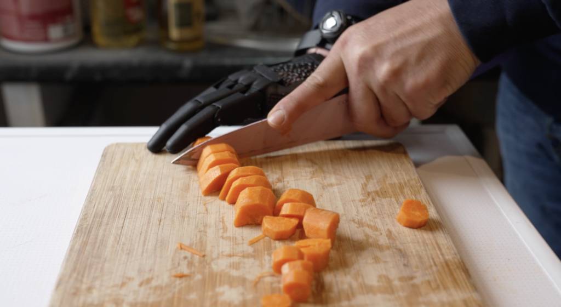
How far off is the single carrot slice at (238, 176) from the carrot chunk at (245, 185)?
0.5 in
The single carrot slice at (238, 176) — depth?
22.2 in
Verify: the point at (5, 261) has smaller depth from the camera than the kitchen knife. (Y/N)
Y
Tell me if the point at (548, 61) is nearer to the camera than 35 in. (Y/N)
Y
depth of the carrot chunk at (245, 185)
21.9 in
